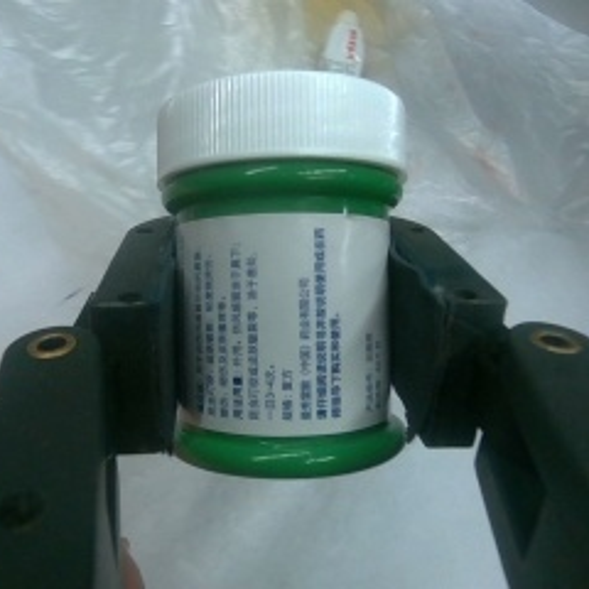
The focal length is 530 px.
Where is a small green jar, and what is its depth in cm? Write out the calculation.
Position in the image: (278, 141)
Opposite edges: (281, 72), (281, 477)
Size in the image = 477 - 72 = 405 px
Actual size: about 6.4 cm
Depth = focal length * actual size / size in the image = 530 * 6.4 / 405 = 8.4 cm
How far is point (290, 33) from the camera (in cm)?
30.1
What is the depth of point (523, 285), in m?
0.241
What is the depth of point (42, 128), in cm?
23.8
